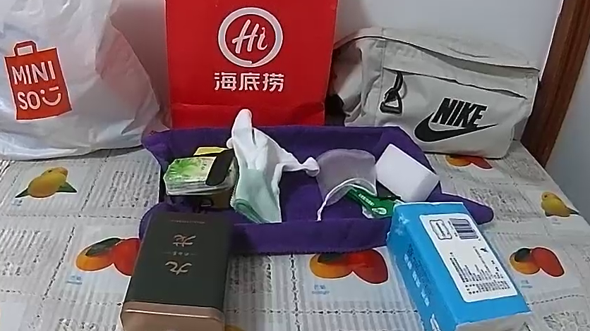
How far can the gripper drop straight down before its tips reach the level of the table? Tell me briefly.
To bring its tips level with the table, the hand must descend 206 millimetres.
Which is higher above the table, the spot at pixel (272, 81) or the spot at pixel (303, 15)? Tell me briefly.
The one that's higher is the spot at pixel (303, 15).
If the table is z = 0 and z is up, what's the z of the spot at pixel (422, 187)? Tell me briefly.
The spot at pixel (422, 187) is 45 millimetres above the table.
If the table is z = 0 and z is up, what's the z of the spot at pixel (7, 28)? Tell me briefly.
Measured up from the table, the spot at pixel (7, 28) is at 206 millimetres.
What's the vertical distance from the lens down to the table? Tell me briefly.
The lens's height over the table is 317 millimetres.
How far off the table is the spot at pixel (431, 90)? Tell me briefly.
Relative to the table, the height of the spot at pixel (431, 90) is 106 millimetres.
